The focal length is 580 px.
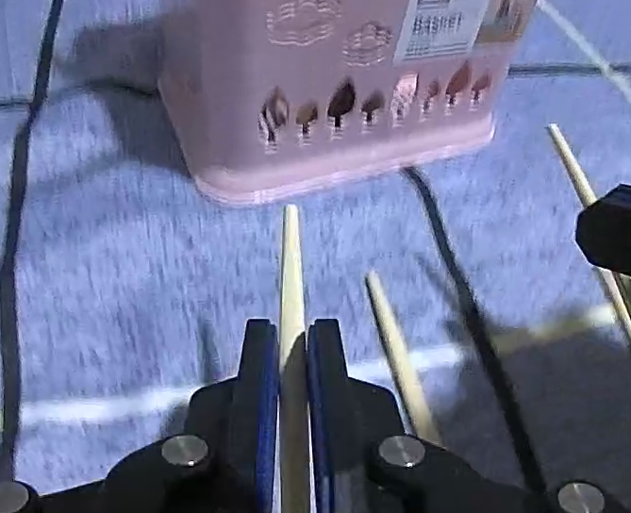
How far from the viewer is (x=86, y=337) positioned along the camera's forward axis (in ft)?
0.591

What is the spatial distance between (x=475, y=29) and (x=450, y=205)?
73 mm

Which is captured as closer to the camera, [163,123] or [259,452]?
[259,452]

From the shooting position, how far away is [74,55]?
264 millimetres

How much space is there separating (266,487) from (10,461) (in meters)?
0.115

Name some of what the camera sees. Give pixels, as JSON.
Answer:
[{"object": "pale wooden chopstick", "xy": [293, 431]}]

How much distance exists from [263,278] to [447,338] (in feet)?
0.224

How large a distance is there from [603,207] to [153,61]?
0.719 ft

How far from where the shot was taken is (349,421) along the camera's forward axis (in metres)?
0.091

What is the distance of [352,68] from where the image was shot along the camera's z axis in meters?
0.198

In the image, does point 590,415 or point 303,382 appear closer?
point 303,382

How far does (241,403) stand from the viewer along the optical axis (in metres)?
0.094

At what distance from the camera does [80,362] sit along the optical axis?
6.89 inches

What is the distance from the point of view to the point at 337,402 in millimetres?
96

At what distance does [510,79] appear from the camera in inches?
11.78

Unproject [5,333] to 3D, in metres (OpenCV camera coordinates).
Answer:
(-0.104, 0.028, 0.175)

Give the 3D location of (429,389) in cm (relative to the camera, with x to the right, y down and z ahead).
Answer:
(3.8, 4.5, 18.8)

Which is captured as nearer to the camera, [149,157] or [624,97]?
[149,157]
